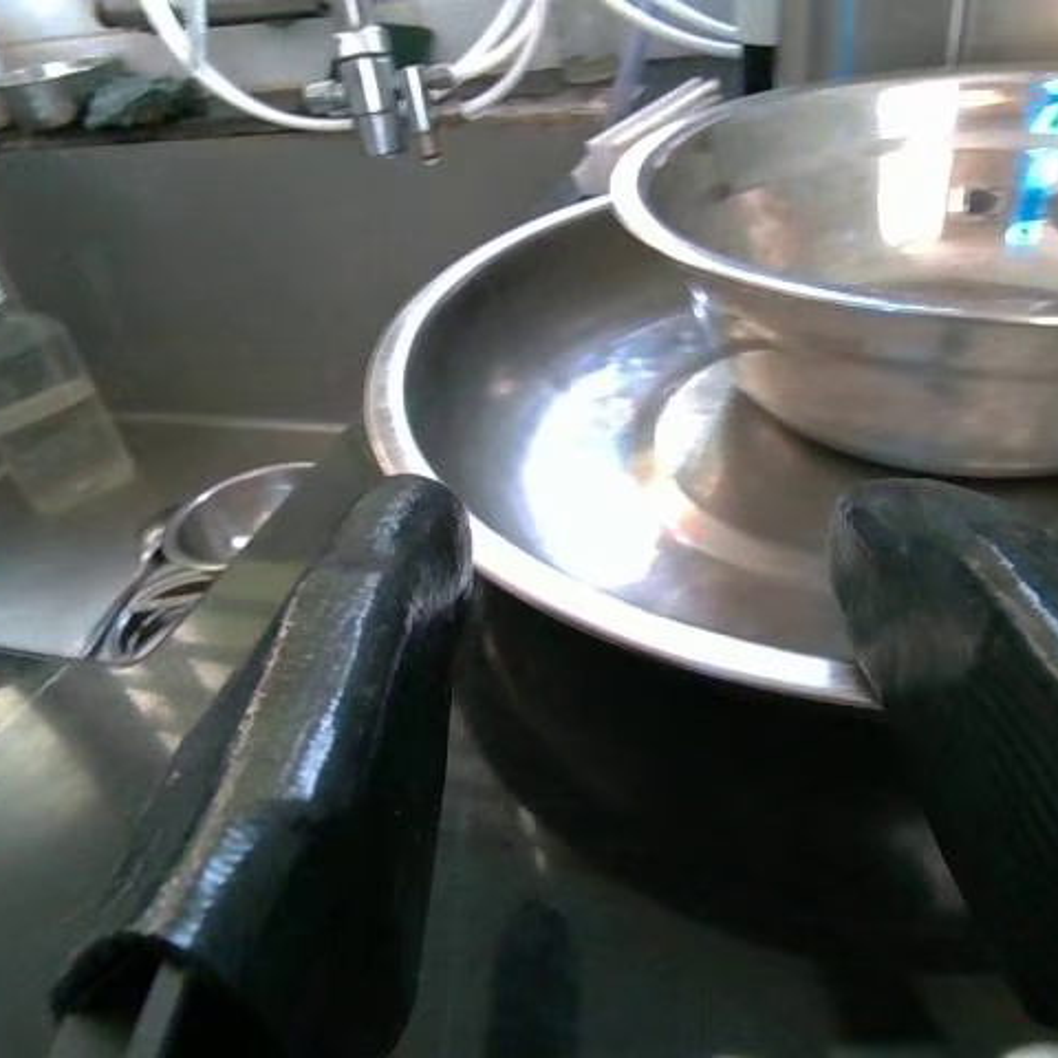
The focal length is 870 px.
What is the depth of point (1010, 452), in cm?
14.6
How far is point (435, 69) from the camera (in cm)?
37.0
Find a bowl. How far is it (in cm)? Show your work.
Location: (206, 534)
Opposite edges: (176, 563), (274, 465)
Apparent size = √((274 − 176)² + (563 − 465)²) = 139 px
Physical size ≈ 8.6 cm
Distance from the camera = focal length × physical size / apparent size = 870 × 8.6 / 139 = 53.8 cm
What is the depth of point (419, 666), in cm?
6.9
